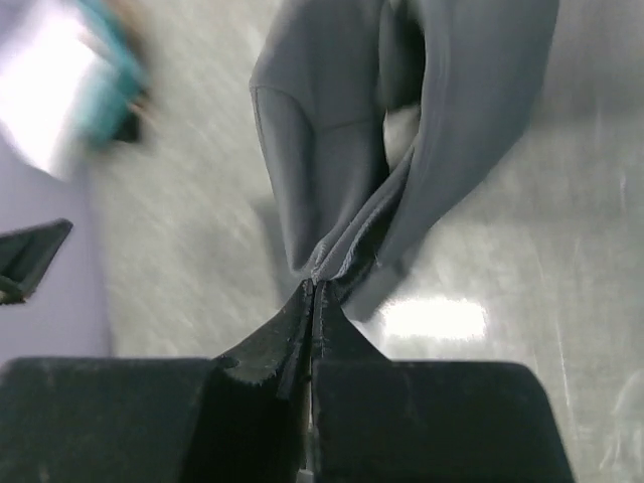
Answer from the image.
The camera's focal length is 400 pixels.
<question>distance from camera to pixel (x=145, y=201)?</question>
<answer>27.6 inches.</answer>
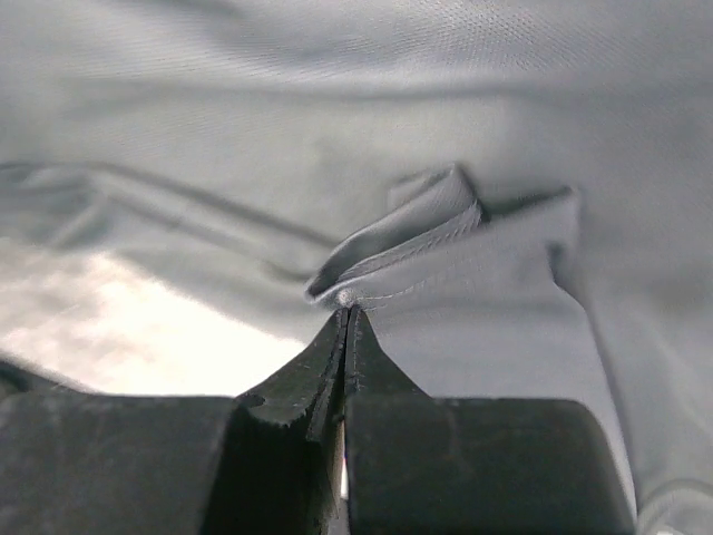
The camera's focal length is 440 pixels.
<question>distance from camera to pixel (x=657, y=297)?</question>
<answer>7.1 inches.</answer>
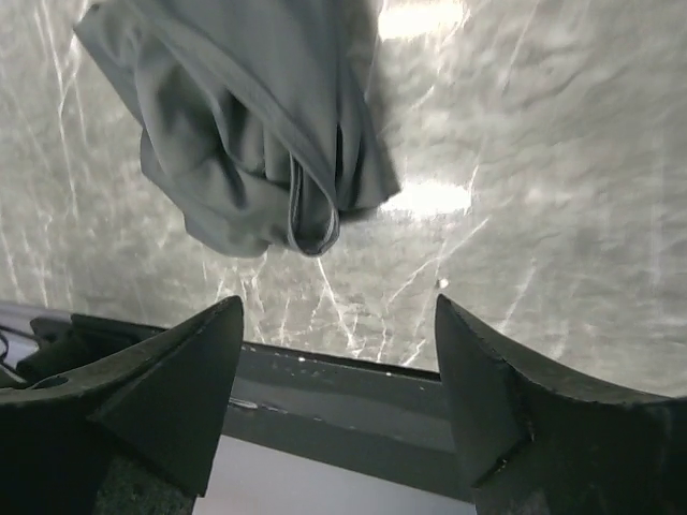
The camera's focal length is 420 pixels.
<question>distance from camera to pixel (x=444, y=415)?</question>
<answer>12.5 inches.</answer>
